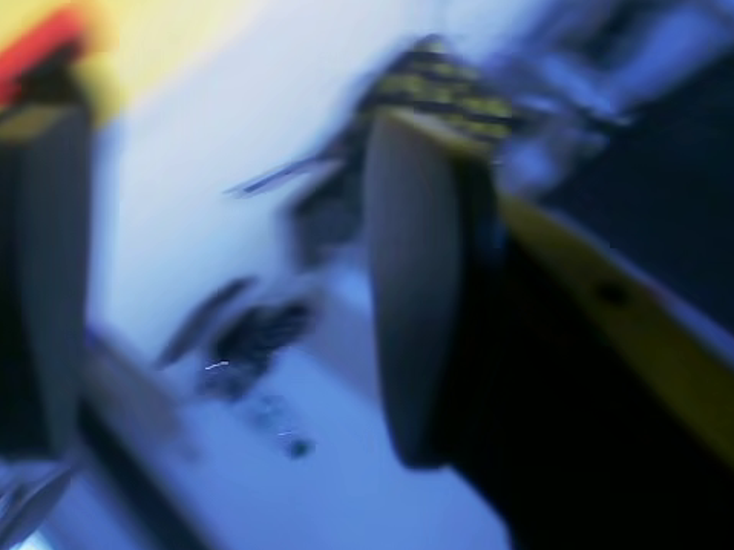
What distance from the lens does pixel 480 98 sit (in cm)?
52.6

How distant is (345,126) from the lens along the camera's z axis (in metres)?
0.567

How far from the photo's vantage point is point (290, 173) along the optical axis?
0.562 meters

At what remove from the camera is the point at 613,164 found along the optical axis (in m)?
0.857

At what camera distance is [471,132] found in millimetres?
524

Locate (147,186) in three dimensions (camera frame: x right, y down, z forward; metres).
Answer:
(-0.106, -0.043, 0.392)

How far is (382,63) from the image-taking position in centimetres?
51.3

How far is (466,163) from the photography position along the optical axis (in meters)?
0.092

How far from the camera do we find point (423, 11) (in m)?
0.492

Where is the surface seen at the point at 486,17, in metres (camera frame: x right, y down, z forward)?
(0.083, -0.185, 0.613)

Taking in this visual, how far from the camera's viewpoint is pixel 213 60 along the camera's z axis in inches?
13.06

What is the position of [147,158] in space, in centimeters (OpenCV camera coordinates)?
(-9.8, -5.2, 36.3)
